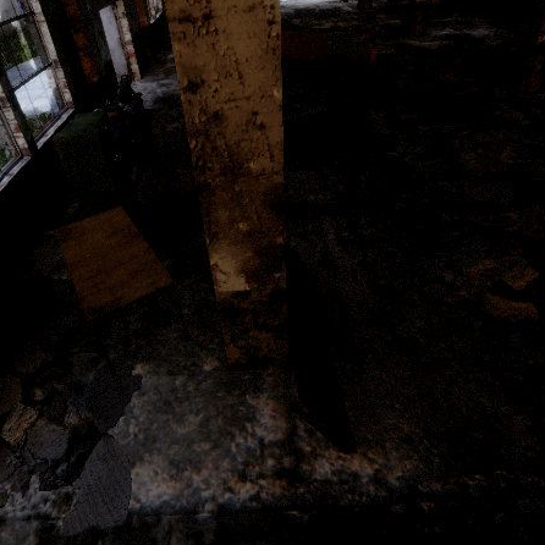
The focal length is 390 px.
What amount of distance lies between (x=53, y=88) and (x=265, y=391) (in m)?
6.33

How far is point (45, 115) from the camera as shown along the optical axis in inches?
336

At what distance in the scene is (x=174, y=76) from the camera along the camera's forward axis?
1119 centimetres

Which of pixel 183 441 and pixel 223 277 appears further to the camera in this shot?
pixel 183 441

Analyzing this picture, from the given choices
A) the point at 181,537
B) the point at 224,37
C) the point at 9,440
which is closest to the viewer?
the point at 224,37

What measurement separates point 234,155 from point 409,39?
13.2 meters

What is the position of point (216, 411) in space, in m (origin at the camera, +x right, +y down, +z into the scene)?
(-0.50, 1.16, 3.46)

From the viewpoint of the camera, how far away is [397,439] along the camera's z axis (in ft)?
10.8

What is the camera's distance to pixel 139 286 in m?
3.42

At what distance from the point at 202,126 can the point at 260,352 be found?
212 cm

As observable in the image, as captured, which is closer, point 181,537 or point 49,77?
point 181,537

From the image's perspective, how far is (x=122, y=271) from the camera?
3568 millimetres

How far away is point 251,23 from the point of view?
178 cm

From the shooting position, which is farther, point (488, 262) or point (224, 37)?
point (488, 262)

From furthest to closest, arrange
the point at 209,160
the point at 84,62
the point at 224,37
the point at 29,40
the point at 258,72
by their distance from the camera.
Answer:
the point at 29,40, the point at 84,62, the point at 209,160, the point at 258,72, the point at 224,37

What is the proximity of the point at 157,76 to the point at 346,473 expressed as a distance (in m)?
11.9

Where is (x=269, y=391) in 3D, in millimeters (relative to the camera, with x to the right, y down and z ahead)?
(-54, 1023, 3589)

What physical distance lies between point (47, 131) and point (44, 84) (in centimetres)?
837

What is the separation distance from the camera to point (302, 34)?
36.6 ft

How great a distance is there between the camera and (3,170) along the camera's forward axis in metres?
4.69

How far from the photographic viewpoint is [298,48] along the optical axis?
37.6 ft

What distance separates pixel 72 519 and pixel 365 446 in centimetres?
221

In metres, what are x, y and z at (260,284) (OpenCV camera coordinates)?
(-0.11, 0.07, 2.99)
